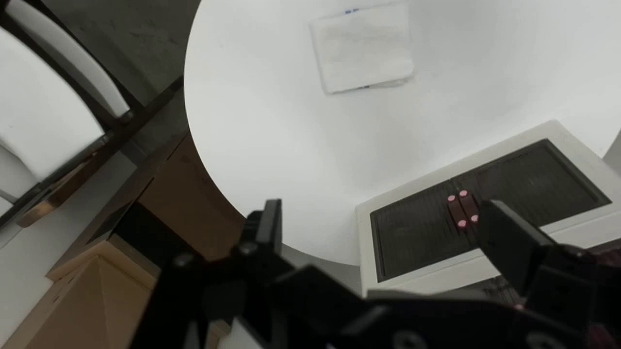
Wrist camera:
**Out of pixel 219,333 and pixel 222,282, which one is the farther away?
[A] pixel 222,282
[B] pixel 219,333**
[B] pixel 219,333

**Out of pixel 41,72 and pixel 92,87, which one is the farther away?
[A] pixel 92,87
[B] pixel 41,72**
[A] pixel 92,87

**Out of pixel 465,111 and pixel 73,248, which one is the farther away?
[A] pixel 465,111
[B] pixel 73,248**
[B] pixel 73,248

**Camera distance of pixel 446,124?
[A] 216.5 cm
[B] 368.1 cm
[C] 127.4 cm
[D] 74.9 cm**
[D] 74.9 cm

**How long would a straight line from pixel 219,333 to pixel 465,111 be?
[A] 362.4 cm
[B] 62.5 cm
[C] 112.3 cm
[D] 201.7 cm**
[C] 112.3 cm

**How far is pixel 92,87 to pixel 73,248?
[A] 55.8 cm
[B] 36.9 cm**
[A] 55.8 cm

